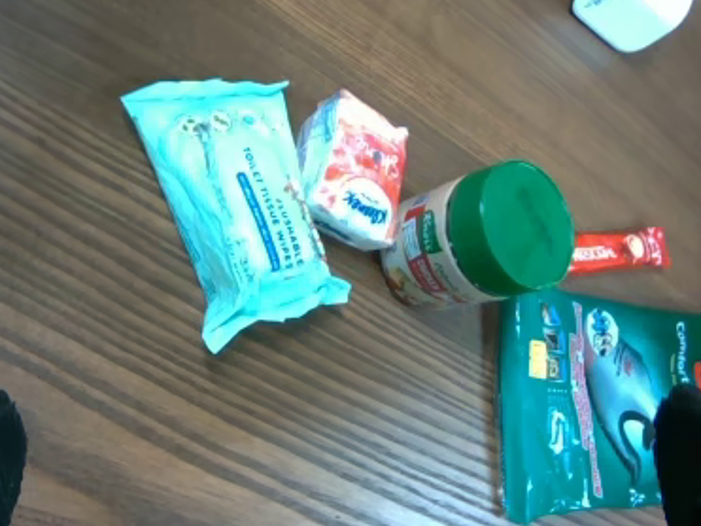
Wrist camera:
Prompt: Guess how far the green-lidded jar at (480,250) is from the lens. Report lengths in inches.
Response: About 11.3 in

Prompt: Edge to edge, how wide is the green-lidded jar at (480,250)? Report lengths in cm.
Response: About 6.2 cm

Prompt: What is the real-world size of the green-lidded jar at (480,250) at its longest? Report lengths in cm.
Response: About 10.1 cm

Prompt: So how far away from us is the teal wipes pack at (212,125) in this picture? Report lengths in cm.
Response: About 28.5 cm

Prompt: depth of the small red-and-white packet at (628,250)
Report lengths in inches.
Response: About 18.1 in

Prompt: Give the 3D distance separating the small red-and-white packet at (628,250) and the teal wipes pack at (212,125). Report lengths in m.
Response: About 0.334 m

